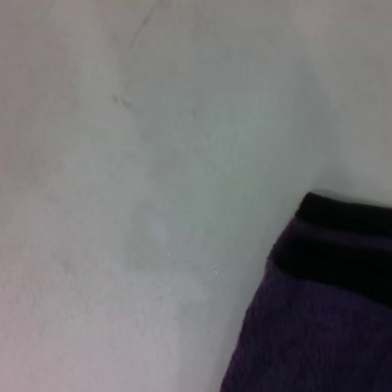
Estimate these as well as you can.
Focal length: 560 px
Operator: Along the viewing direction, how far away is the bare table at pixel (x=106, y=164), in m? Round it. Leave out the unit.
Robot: 0.18
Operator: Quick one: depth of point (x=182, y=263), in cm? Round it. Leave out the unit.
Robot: 17
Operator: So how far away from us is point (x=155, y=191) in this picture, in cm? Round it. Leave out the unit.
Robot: 18
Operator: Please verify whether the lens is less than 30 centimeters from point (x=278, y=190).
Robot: yes
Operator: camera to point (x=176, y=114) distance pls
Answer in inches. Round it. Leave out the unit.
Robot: 7
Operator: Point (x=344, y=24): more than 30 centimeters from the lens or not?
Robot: no
